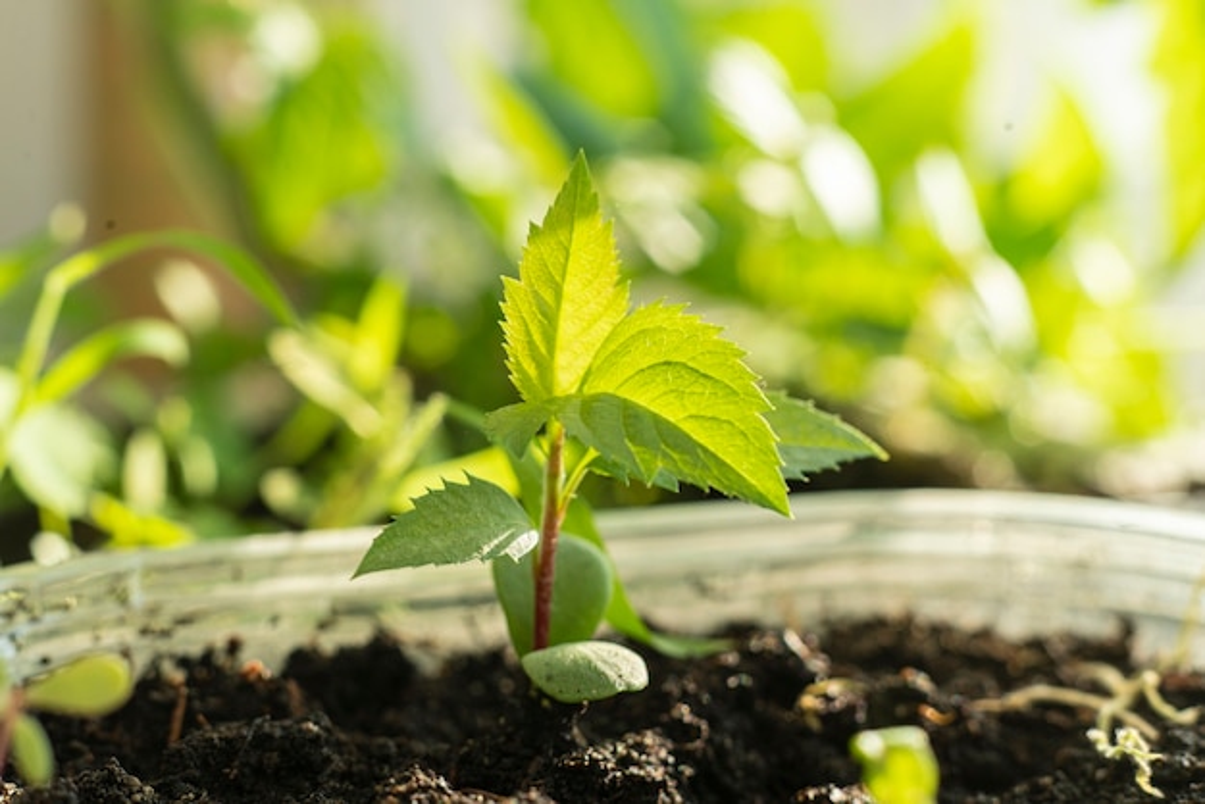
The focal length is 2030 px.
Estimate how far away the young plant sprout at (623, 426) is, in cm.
23.8
